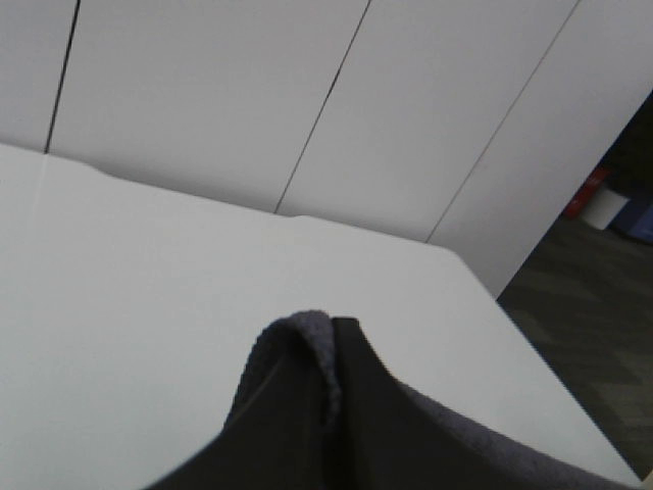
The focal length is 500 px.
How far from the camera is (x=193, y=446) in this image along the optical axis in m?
0.483

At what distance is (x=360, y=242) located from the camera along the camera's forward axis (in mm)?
1008

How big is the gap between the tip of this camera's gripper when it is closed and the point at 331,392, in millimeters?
27

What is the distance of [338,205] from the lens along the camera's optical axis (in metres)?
1.044

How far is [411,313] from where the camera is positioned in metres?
0.858

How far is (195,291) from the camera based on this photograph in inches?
26.44

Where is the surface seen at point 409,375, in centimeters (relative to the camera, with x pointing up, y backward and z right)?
(-21.5, -71.3, 12.0)

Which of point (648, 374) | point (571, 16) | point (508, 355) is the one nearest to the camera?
point (508, 355)

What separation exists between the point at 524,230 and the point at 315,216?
60.5cm

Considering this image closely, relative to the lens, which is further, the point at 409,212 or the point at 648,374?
the point at 648,374

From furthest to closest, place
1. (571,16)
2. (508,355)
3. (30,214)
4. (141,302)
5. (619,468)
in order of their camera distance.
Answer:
1. (571,16)
2. (508,355)
3. (619,468)
4. (30,214)
5. (141,302)

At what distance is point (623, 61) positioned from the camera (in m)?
1.074

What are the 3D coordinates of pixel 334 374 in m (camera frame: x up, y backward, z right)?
(-0.028, -0.095, 0.002)

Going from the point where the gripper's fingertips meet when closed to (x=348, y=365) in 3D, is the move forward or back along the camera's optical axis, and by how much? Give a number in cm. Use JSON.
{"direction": "back", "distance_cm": 2.8}

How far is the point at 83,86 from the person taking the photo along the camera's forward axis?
77.6cm

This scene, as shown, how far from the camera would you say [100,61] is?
0.764 m

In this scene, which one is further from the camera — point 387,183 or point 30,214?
point 387,183

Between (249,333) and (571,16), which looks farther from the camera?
(571,16)

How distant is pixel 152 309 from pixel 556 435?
59.7 cm

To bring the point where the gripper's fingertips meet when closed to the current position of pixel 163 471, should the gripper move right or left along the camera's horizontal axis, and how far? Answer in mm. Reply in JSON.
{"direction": "left", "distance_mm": 143}

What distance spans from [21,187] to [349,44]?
21.62 inches

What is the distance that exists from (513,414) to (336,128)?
1.833ft

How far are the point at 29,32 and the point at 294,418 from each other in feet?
2.678

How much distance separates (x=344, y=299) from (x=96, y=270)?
367 millimetres

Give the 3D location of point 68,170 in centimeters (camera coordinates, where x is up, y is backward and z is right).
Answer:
(8.0, -79.2, -39.9)

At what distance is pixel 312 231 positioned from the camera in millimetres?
962

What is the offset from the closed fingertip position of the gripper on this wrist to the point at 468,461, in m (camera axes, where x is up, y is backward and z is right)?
(0.001, 0.056, 0.018)
